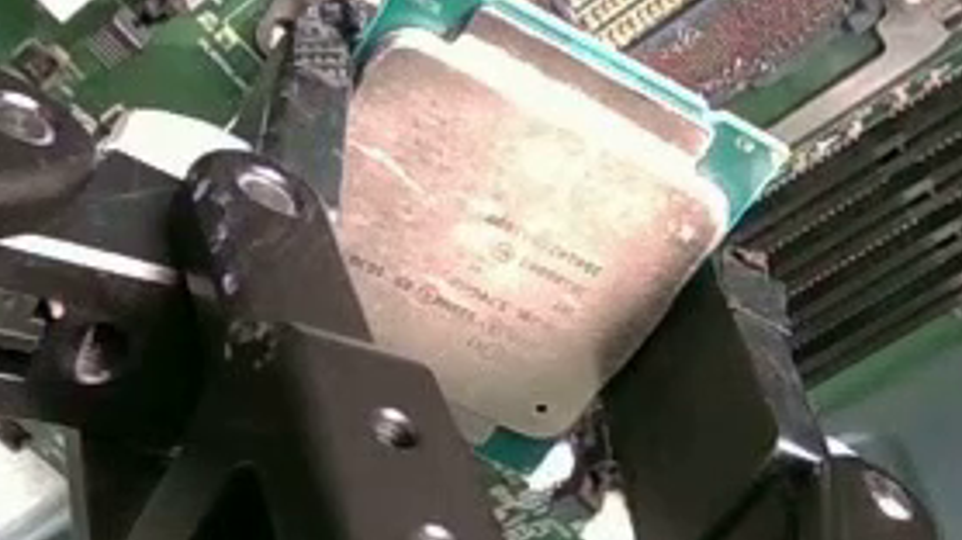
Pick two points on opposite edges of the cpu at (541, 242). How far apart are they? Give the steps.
Real size ≈ 3.9 cm
Endpoints: (347, 130), (662, 312)
Size in the image = √((662 − 347)² + (312 − 130)²) = 364 px
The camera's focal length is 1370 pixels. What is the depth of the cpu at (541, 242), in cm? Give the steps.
Depth = focal length × real size ÷ size in the image = 1370 × 3.9 ÷ 364 = 14.7 cm
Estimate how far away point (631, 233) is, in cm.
14.4
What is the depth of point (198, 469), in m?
0.099
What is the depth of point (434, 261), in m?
0.145
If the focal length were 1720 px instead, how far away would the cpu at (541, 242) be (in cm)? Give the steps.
Depth = focal length × real size ÷ size in the image = 1720 × 3.9 ÷ 364 = 18.4 cm
